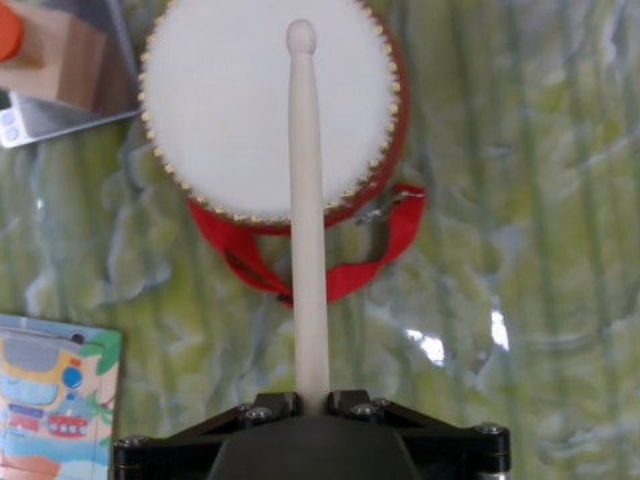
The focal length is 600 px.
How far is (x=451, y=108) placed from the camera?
0.478 m

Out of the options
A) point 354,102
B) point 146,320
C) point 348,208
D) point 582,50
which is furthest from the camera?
point 146,320

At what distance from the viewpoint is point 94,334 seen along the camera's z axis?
0.515m

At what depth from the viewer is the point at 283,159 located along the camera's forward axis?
0.378 m

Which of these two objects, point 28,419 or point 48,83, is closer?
point 48,83

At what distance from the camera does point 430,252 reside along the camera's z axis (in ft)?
1.601

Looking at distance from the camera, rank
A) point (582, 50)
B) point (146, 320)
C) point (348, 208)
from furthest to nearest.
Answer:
point (146, 320)
point (582, 50)
point (348, 208)

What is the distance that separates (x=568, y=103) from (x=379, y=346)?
0.242 metres

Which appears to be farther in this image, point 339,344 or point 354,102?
point 339,344

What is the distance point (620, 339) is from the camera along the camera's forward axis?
480 mm

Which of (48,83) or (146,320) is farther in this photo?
(146,320)

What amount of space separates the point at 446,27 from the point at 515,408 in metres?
0.309

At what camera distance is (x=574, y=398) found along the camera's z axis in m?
0.486

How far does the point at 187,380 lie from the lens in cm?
51.3

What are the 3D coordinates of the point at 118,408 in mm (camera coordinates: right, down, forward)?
(-175, 146, 521)

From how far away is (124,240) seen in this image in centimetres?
50.9

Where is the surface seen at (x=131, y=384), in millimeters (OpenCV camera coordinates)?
(-163, 125, 518)

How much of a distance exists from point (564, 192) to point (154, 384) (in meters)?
0.373

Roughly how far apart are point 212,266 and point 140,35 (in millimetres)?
197

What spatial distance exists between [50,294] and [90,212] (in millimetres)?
80

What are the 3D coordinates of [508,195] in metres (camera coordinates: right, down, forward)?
(0.149, -0.035, 0.479)

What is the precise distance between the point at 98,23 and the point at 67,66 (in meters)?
0.072

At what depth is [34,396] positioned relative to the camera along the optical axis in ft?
1.716
